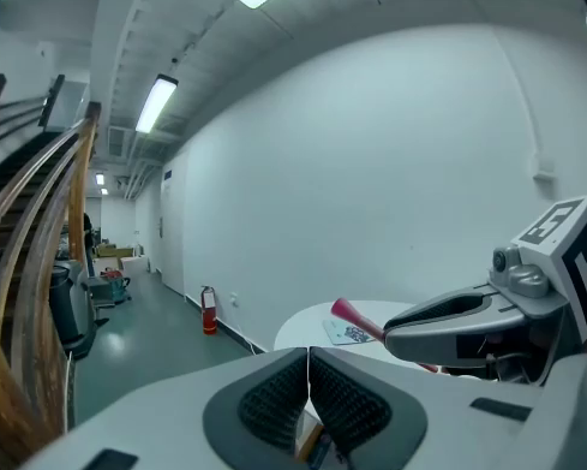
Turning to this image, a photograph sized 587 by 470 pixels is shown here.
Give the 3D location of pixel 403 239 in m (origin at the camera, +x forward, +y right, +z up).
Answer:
(0.678, 0.456, -0.012)

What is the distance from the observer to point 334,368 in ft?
0.227

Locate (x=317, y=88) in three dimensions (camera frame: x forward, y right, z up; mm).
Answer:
(974, 132, 909)

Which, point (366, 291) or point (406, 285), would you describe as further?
point (366, 291)

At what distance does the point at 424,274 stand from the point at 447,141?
56.0 cm

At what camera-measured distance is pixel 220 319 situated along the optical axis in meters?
1.643

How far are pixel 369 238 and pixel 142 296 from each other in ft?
10.563

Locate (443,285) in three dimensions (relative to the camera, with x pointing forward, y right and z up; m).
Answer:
(0.564, 0.589, -0.186)

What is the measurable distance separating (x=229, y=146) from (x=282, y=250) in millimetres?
1123

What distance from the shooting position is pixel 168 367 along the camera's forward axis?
3.415ft

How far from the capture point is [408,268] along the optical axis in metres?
0.659

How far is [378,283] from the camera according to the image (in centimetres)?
73.6

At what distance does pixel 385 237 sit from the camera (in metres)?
0.728

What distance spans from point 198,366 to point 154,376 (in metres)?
0.349

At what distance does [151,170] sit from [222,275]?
12.354ft

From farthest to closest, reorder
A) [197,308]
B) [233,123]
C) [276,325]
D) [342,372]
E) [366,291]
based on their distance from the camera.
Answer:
[197,308]
[233,123]
[276,325]
[366,291]
[342,372]

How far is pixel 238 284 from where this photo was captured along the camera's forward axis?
1419 millimetres

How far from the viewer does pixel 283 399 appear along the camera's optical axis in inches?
2.59

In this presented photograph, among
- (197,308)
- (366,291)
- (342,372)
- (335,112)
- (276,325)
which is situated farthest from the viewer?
(197,308)

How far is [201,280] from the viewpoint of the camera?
1.887m

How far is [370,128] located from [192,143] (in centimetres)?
229.6

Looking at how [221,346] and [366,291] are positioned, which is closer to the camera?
[366,291]

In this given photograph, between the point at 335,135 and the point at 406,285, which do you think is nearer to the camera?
the point at 406,285
